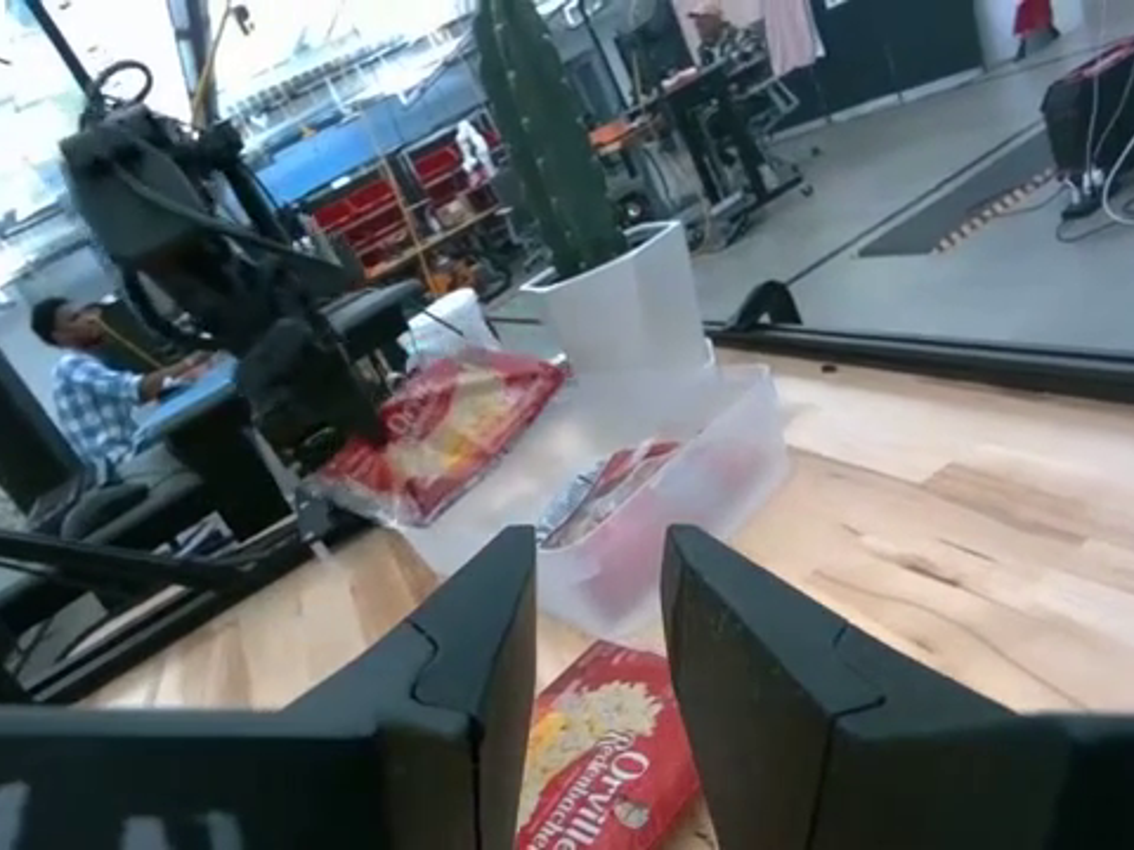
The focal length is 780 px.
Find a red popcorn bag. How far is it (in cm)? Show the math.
Location: (428, 452)
Edges: (398, 390), (481, 474)
Size in pixels = √((481 − 398)² + (474 − 390)²) = 118 px
Actual size ≈ 8.4 cm
Depth = focal length × actual size / size in pixels = 780 × 8.4 / 118 = 55.5 cm
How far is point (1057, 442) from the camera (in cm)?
38.7
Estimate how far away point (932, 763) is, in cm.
4.7
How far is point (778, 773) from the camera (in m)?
0.068
